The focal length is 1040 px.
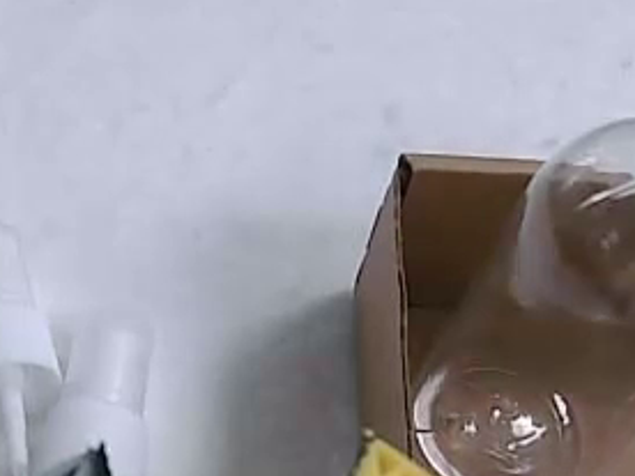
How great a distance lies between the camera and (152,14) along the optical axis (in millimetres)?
293

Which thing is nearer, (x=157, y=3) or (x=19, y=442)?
(x=19, y=442)

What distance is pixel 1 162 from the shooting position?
0.259 metres

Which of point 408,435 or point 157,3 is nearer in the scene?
point 408,435

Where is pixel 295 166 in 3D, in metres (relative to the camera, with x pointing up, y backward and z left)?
(0.019, -0.277, 0.006)

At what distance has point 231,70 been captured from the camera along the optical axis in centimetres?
28.9

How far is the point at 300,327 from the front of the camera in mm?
253

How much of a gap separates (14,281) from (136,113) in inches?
2.59

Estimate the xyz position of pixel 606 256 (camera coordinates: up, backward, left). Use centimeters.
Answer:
(-0.3, -17.6, -4.6)

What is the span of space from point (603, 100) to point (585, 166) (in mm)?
136

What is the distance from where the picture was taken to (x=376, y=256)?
0.235 m

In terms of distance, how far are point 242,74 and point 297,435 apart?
0.342 ft

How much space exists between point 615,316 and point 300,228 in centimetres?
10.0

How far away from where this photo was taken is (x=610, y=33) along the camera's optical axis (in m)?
0.320

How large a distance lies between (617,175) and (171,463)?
11.4 cm

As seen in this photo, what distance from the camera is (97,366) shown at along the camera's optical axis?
0.731ft

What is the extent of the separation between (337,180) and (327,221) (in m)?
0.013

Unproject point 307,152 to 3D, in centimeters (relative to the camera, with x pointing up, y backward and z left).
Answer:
(2.3, -28.0, 0.3)

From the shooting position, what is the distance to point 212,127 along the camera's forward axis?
0.278 meters

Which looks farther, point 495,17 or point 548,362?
point 495,17

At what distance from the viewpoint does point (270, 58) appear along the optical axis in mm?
293
